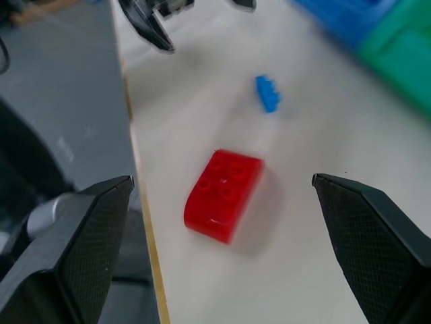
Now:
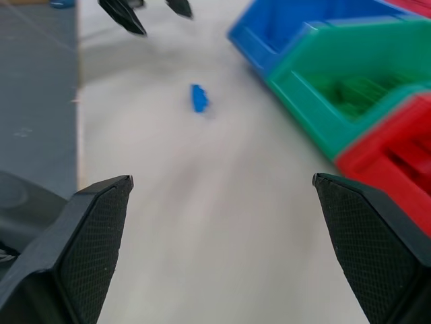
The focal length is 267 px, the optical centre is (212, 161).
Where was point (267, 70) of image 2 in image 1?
[358, 38]
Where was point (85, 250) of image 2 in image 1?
on the gripper
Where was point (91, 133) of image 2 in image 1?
[151, 161]
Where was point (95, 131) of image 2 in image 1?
[155, 157]
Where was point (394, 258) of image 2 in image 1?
on the gripper
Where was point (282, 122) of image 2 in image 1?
[388, 107]
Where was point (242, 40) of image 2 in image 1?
[311, 0]
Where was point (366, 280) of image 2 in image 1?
on the gripper
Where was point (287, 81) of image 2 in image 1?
[395, 50]
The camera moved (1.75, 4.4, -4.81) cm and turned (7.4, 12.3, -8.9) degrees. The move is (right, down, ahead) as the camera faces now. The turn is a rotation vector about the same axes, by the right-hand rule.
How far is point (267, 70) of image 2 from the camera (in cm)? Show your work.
In image 1: (358, 38)
Lens distortion: small
With the camera's turn undone = (358, 38) rotated by (-7.4, -12.3, 8.9) degrees = (298, 103)
Parallax in y = 103 - 70 = 33 px
Pixels from centre = 103 - 161 = -58 px
Depth = (focal length × move down - pixels from centre × move ahead) / parallax = (267 × 4.4 - (-58) × (-4.81)) / 33 = (1174.8 - 278.98) / 33 = 895.82 / 33 = 27.1 cm
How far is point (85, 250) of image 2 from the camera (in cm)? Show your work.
In image 1: it moves with the camera, so can't triangulate
Depth ≈ 6.4 cm
